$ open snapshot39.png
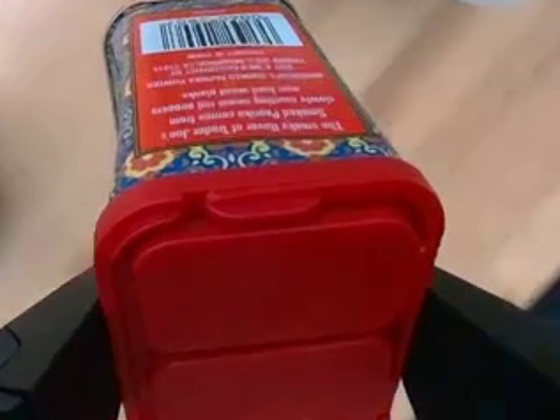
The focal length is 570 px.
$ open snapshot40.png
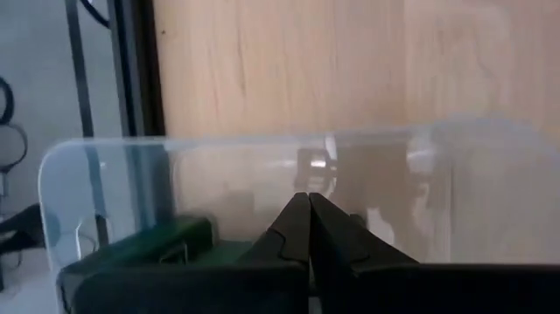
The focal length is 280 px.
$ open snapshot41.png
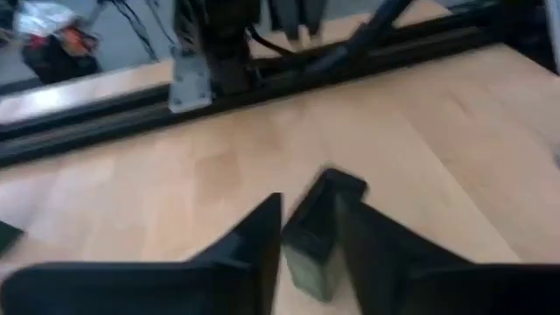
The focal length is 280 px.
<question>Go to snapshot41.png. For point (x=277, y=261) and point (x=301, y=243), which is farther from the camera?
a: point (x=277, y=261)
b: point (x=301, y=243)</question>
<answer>b</answer>
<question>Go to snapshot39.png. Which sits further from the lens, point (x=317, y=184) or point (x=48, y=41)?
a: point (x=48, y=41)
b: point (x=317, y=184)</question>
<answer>a</answer>
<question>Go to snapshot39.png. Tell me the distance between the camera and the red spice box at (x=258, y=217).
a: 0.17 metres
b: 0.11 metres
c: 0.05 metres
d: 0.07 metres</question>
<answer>d</answer>
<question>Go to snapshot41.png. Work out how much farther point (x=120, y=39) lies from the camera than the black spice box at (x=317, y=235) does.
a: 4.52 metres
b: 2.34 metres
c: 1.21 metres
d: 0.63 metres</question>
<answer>b</answer>
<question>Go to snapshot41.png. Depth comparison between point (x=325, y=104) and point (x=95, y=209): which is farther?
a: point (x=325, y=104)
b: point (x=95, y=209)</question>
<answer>a</answer>
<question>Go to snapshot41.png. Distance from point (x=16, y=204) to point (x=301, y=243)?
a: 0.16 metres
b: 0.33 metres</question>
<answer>b</answer>
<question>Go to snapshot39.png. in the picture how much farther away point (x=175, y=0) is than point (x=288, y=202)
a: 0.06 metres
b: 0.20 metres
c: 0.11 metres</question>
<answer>a</answer>
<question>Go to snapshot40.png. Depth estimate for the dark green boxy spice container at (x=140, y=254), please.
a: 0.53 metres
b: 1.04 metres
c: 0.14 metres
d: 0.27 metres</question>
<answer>c</answer>
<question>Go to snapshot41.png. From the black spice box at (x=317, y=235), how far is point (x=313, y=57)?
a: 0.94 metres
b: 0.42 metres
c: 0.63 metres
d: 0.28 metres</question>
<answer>d</answer>
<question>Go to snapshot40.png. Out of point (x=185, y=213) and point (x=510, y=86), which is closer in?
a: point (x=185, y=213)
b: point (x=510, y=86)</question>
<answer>b</answer>
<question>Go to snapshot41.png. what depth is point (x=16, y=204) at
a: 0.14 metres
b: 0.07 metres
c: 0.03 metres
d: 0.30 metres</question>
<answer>d</answer>
